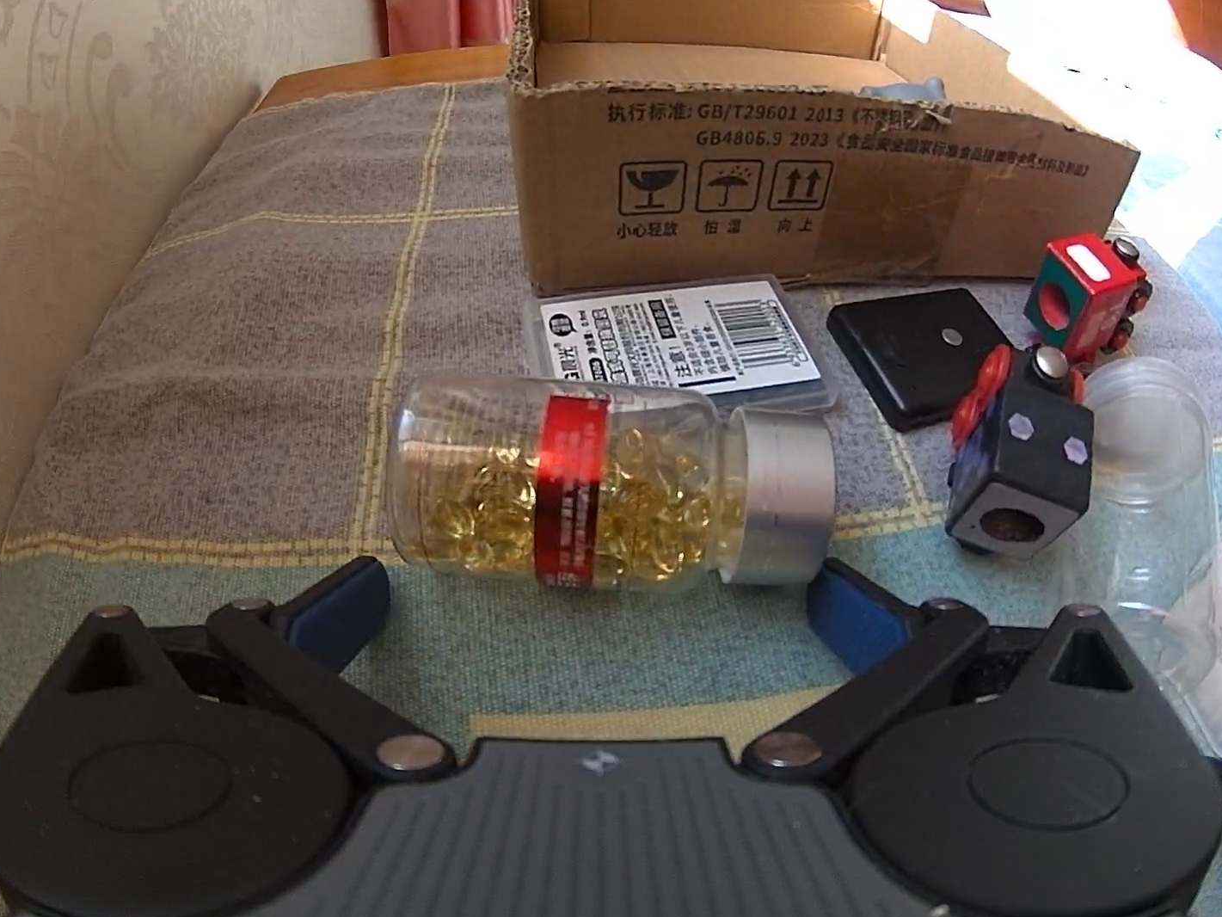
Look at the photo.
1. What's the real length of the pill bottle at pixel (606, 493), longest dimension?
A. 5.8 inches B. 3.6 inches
B. 3.6 inches
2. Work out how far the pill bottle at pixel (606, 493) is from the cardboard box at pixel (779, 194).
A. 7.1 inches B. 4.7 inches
B. 4.7 inches
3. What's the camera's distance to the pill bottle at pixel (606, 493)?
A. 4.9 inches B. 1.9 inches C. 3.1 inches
A. 4.9 inches
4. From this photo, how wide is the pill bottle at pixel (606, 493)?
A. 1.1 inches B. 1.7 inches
B. 1.7 inches
